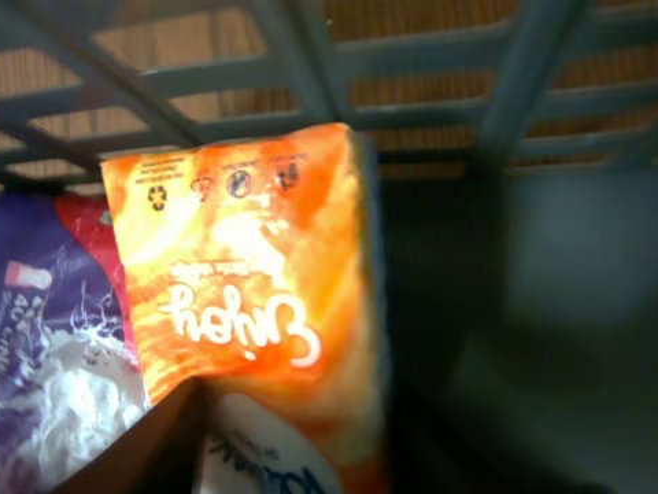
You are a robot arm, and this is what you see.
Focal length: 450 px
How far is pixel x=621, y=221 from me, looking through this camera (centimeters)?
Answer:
14.0 centimeters
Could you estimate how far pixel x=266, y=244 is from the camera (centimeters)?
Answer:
7.5 centimeters
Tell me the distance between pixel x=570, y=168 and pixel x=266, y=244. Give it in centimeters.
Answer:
10.0 centimeters
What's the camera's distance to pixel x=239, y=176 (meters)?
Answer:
0.076 meters
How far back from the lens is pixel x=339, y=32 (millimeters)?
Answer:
67 millimeters
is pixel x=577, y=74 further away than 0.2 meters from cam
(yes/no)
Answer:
no
